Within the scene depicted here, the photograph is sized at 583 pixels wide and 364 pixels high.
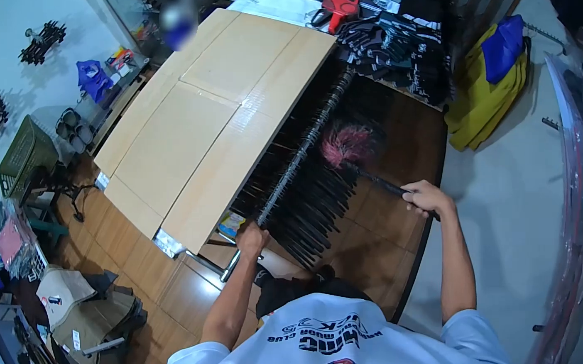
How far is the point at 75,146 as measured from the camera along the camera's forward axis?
1440 millimetres

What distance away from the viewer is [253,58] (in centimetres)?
70.4

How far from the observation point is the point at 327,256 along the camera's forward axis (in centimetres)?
148.3

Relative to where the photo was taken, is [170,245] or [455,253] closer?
[455,253]

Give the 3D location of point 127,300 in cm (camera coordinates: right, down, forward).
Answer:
(-112.6, 85.2, 136.8)

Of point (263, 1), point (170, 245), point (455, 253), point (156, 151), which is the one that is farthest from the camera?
point (263, 1)

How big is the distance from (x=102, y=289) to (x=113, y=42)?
1.992 m

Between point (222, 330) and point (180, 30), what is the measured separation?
4.752 feet

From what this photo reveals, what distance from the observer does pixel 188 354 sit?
315mm

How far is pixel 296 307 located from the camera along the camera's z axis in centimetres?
50.6

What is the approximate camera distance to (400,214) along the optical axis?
152.0 cm

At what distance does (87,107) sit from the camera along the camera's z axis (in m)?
1.558

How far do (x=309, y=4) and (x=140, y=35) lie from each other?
5.337 feet

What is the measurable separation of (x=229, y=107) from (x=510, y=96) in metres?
1.137

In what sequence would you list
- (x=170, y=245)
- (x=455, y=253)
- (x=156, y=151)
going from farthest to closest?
1. (x=156, y=151)
2. (x=170, y=245)
3. (x=455, y=253)

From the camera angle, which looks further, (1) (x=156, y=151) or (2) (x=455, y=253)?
(1) (x=156, y=151)

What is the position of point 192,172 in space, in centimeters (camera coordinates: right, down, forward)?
(-24.9, -2.2, 60.7)

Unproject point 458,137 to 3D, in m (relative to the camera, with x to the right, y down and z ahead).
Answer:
(0.907, -0.227, 1.154)

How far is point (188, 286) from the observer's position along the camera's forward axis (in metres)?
1.448

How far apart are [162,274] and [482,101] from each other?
83.85 inches

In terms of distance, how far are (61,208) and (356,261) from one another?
2.513m

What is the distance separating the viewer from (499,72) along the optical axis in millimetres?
751
